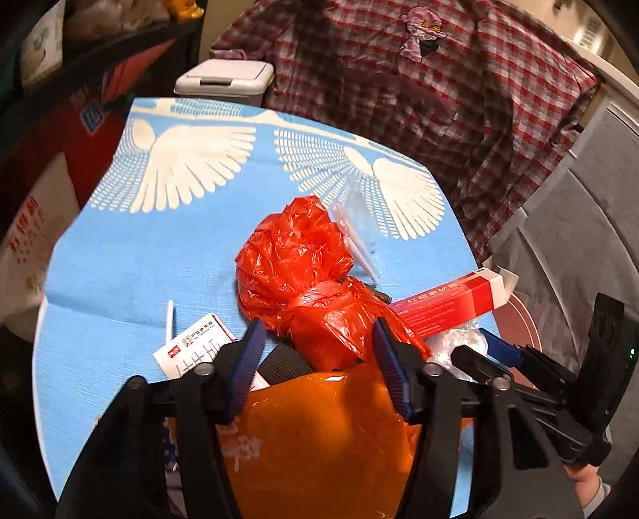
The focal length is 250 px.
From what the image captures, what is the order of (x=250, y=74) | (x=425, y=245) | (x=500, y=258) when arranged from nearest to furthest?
1. (x=425, y=245)
2. (x=250, y=74)
3. (x=500, y=258)

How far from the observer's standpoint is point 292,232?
0.460ft

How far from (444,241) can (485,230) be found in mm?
340

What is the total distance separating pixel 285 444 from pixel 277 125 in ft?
1.097

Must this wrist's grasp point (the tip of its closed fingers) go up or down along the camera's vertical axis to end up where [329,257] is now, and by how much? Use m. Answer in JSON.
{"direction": "up", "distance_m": 0.036}

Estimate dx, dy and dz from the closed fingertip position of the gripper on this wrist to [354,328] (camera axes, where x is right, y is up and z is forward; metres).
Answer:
(0.018, -0.001, -0.007)

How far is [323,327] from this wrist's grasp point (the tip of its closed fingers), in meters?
0.009

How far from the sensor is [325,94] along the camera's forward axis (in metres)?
0.569

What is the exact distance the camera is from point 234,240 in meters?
0.204

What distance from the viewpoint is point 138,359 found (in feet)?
0.420

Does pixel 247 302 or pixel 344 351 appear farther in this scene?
pixel 247 302

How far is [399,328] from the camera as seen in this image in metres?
0.134

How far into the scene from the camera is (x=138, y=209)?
0.186 m

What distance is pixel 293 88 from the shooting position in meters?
0.542

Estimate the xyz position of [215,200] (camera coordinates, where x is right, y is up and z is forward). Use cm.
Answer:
(-10.3, 5.9, 22.2)

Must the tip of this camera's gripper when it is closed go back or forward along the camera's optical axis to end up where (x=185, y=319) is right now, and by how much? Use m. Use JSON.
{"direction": "forward", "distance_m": 0.025}

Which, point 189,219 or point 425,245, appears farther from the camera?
point 425,245

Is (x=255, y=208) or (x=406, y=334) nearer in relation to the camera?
(x=406, y=334)

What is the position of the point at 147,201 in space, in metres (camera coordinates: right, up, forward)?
(-0.170, 0.058, 0.195)

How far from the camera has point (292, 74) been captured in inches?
19.77

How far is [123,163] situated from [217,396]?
290mm

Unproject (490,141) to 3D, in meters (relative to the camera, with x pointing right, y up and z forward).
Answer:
(0.364, 0.253, 0.385)

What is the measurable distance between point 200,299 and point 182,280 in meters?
0.022

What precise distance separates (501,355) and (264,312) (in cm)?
20.6

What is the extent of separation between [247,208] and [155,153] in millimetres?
144

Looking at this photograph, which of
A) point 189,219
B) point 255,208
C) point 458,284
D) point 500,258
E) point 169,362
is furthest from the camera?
point 500,258

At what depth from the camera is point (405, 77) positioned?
43.4 centimetres
